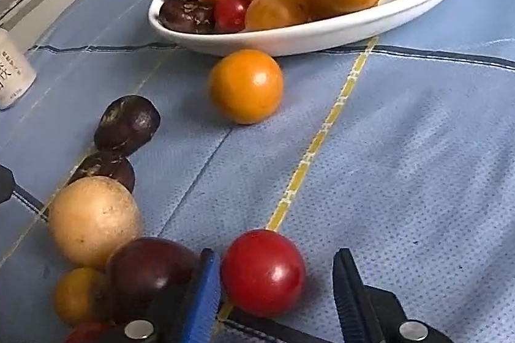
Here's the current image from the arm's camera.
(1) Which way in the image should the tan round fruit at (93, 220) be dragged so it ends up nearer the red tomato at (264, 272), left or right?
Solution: Right.
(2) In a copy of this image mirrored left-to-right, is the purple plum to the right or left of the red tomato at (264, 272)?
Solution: Right.
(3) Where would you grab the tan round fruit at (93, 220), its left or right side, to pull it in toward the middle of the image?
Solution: Right.
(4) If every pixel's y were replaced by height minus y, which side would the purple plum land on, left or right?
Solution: Left.
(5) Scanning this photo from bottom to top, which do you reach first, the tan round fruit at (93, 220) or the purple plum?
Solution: The purple plum.
